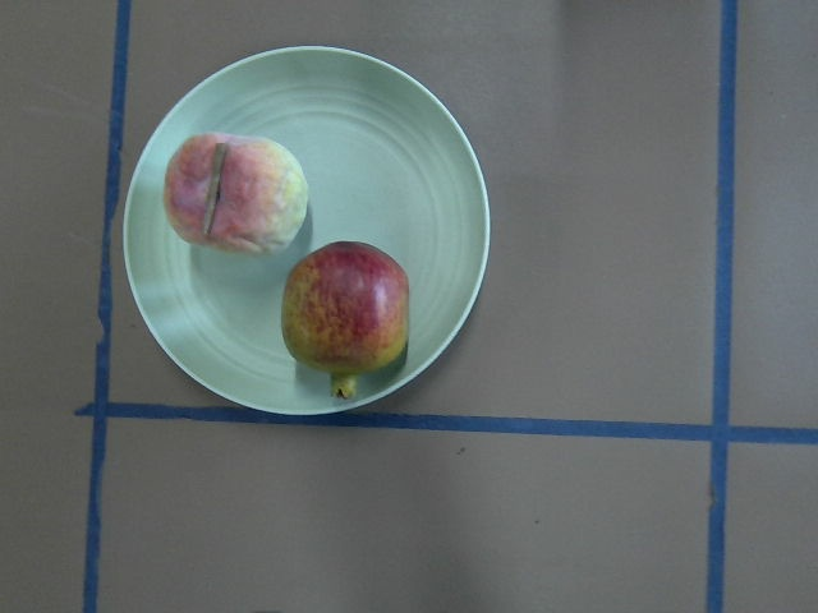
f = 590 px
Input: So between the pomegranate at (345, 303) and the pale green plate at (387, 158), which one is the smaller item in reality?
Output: The pomegranate.
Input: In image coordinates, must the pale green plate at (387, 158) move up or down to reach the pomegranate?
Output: Down.
